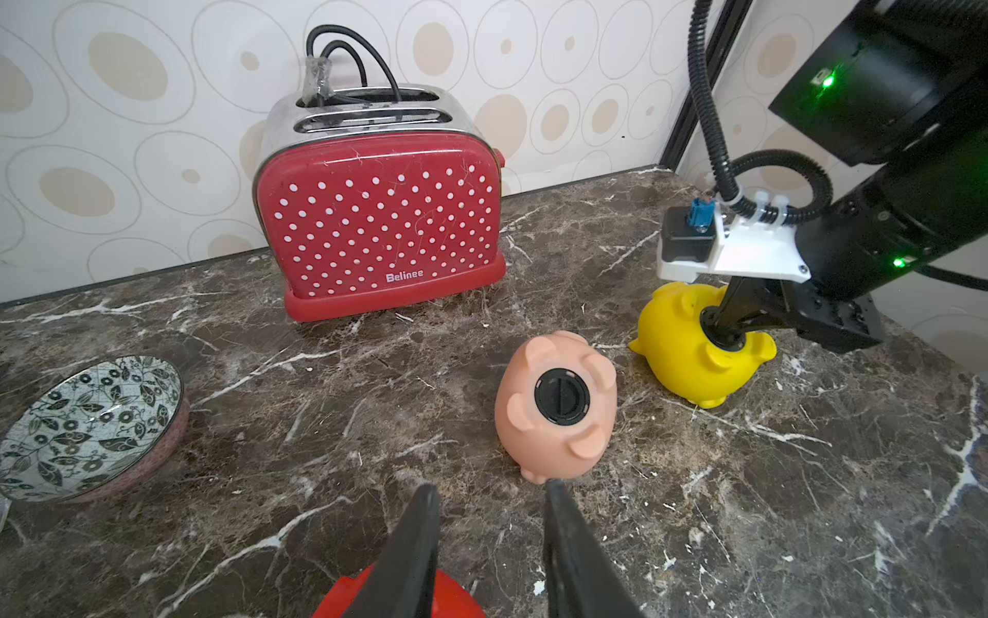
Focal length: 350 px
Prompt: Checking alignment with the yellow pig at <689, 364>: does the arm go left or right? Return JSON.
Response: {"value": "right"}

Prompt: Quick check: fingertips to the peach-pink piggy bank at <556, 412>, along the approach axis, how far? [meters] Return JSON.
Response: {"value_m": 0.145}

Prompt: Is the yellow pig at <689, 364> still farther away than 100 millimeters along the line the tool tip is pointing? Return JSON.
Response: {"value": true}

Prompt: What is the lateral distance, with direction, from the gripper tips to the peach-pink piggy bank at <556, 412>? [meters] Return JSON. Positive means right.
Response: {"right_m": 0.052}

